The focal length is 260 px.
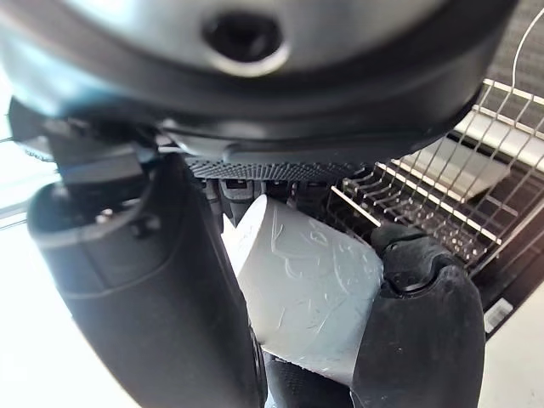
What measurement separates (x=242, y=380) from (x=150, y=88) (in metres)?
0.083

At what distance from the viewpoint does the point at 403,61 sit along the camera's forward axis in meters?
0.046

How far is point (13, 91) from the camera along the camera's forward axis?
0.046 metres

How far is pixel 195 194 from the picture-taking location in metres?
0.064

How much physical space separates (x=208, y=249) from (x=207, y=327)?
2.1 cm

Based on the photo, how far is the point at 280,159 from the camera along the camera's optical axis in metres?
0.061

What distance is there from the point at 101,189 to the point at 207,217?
0.024 m

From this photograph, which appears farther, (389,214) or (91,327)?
(389,214)

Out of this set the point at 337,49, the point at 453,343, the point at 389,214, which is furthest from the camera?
the point at 389,214

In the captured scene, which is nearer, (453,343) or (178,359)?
(178,359)

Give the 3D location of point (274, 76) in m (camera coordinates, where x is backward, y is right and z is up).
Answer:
(-0.047, 0.000, 0.025)

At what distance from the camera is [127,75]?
0.044m

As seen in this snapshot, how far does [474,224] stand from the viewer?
1.132 feet

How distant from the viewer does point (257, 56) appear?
45mm

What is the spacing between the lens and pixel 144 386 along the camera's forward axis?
65 mm

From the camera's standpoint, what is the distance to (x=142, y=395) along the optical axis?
0.216ft

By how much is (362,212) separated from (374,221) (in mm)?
24

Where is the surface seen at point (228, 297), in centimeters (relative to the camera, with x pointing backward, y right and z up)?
(-7.2, -1.2, -2.3)

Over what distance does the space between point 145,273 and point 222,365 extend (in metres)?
0.038

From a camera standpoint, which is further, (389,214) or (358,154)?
(389,214)

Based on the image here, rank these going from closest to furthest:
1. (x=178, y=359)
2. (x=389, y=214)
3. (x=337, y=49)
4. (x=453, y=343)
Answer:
(x=337, y=49) → (x=178, y=359) → (x=453, y=343) → (x=389, y=214)

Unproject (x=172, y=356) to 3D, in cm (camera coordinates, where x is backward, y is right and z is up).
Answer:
(-6.4, -2.5, -3.6)
